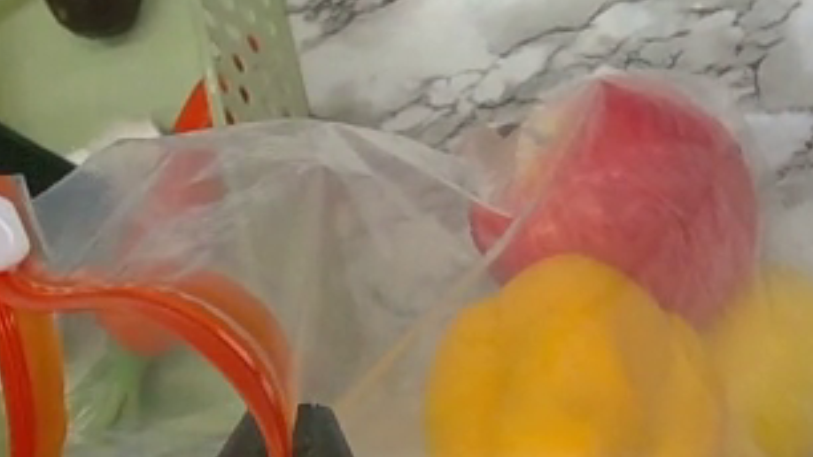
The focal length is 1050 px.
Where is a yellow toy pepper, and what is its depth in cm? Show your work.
Location: (575, 418)
Edges: (426, 427), (723, 427)
Size in the image = 723 − 426 = 297 px
Actual size ≈ 6.8 cm
Depth = focal length × actual size / size in the image = 1050 × 6.8 / 297 = 24.0 cm
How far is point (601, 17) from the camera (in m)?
0.399
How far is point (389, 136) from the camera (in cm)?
43.9
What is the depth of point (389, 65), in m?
0.448
